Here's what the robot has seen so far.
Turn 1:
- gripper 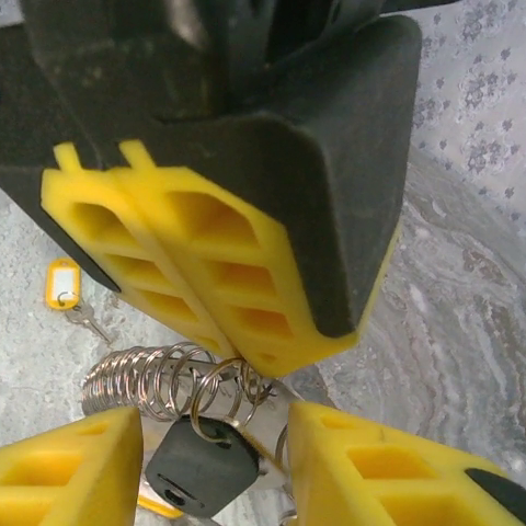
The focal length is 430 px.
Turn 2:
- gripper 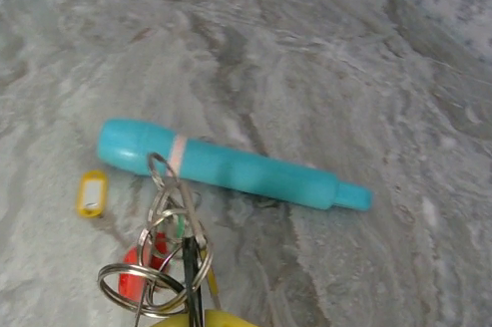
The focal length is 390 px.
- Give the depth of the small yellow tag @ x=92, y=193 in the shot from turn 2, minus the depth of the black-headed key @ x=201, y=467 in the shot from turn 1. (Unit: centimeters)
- 22.0 centimetres
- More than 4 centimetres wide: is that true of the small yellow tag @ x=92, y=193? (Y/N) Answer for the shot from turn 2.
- N
